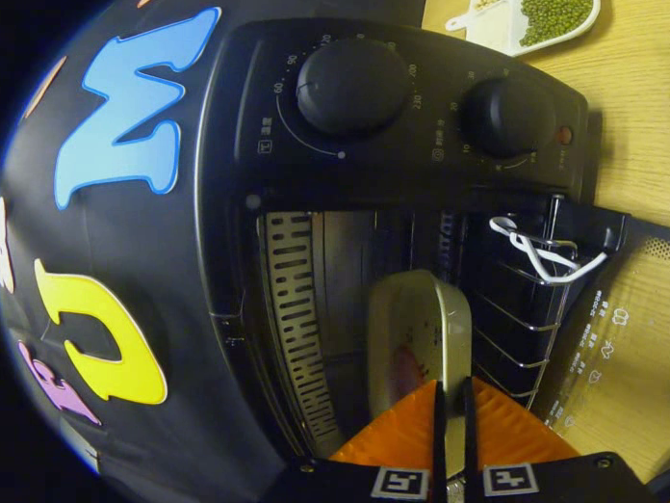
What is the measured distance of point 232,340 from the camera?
4.26 inches

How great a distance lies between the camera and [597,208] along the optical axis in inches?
3.50

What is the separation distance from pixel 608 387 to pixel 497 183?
14.3cm

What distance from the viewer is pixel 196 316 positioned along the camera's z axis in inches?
16.12

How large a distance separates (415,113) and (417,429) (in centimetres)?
12.6

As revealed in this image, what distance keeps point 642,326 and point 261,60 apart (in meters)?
0.204

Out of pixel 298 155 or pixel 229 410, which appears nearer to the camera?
pixel 298 155

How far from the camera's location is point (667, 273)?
0.074 meters

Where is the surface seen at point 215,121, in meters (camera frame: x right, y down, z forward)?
(-0.042, -0.044, 0.085)

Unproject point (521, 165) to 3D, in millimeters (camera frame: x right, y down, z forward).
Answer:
(72, -41, 103)

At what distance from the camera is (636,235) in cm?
9.1

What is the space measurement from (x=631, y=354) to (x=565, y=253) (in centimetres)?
8.2

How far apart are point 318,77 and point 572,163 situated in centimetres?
12.0

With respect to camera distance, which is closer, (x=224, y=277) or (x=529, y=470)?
(x=529, y=470)

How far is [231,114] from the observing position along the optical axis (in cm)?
8.5

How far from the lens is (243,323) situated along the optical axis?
107 millimetres

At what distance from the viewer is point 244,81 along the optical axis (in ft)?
0.269

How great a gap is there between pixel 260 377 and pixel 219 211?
0.074m

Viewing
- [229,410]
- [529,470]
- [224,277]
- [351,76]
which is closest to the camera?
[529,470]

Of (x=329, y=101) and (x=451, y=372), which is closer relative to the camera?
(x=329, y=101)

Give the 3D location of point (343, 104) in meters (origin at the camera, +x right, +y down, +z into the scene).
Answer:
(-0.001, -0.047, 0.079)

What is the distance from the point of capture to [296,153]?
91 millimetres

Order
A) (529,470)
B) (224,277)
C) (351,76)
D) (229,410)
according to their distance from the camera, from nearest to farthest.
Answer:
1. (529,470)
2. (351,76)
3. (224,277)
4. (229,410)
